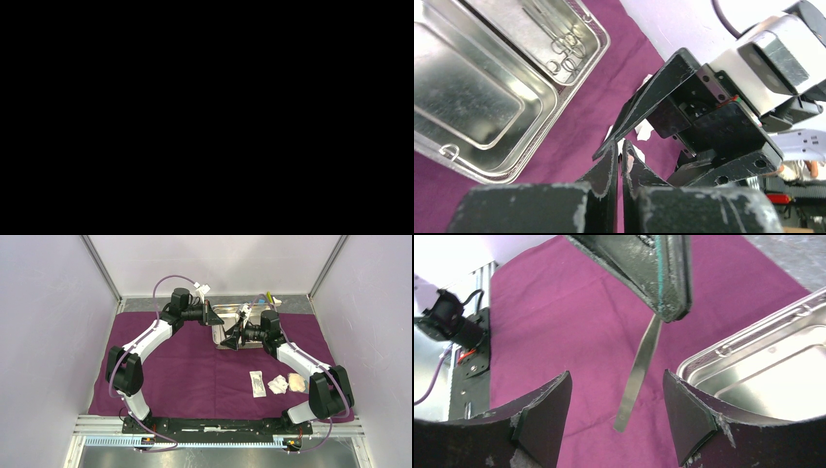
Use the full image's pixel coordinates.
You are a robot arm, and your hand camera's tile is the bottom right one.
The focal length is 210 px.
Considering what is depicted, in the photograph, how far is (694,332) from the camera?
1.182ft

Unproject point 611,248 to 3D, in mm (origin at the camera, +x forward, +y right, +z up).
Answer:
(109, -4, 54)

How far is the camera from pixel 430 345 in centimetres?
55.5

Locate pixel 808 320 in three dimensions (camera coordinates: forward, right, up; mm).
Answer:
(309, 281, 48)

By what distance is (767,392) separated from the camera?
0.28 meters

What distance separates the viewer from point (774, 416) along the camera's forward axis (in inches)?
10.62

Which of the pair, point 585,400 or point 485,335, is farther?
point 485,335

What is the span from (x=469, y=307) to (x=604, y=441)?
547 millimetres

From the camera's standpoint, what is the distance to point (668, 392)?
0.433 feet

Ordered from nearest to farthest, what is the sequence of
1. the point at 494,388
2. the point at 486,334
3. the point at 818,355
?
the point at 818,355
the point at 494,388
the point at 486,334

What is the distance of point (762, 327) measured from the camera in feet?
0.87

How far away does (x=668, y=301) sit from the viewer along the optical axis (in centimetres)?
10.1

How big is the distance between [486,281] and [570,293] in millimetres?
323

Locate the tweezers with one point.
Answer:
[638, 373]

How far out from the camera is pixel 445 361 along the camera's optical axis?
0.51 m

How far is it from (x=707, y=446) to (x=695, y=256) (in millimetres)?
453

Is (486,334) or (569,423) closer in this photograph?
(569,423)

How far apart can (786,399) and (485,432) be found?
0.34 m
